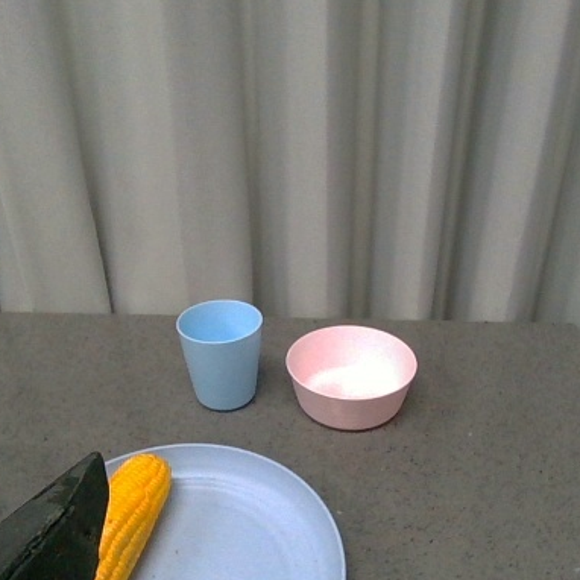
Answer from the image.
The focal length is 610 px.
If I flick the corn at (120, 545) sideways toward whichever left-or-right border of the image is closest, does it go right or left?
left
Should someone behind the camera, looking the same way, grab the corn at (120, 545) with their right or left hand if they want to reach across their body?
right
